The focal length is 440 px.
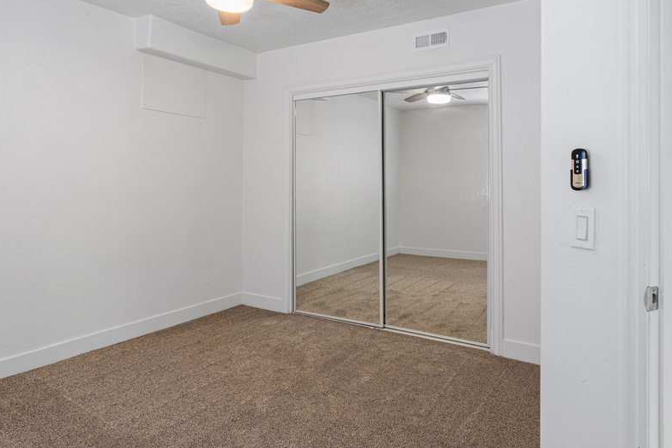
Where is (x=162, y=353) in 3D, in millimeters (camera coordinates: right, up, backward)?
(-1246, -928, -3264)

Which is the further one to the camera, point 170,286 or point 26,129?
point 170,286

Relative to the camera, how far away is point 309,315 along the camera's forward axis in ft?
13.8

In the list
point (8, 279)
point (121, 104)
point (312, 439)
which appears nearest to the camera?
point (312, 439)

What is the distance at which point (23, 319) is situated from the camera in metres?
2.98

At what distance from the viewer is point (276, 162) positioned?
427cm

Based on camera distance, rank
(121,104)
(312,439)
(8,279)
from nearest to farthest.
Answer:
1. (312,439)
2. (8,279)
3. (121,104)

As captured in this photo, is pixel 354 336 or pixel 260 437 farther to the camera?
pixel 354 336

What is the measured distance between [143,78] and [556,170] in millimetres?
3345

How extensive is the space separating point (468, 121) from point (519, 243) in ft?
3.30

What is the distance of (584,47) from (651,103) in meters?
0.23

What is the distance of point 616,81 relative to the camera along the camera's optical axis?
3.54 ft

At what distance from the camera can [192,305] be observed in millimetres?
4073

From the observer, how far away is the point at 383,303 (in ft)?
12.6

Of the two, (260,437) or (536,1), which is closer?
(260,437)

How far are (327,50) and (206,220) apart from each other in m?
1.91

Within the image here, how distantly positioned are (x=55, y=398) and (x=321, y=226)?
2.37 metres

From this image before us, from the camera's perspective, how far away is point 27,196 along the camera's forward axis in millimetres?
2948

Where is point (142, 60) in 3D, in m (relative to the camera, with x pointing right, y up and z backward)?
(-1.55, 1.32, -3.55)

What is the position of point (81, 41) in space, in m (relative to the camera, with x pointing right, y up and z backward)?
(-1.82, 1.31, -3.16)

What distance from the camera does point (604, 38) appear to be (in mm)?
1103

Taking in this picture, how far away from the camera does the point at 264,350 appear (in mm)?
3333

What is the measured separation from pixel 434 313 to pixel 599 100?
2.82m
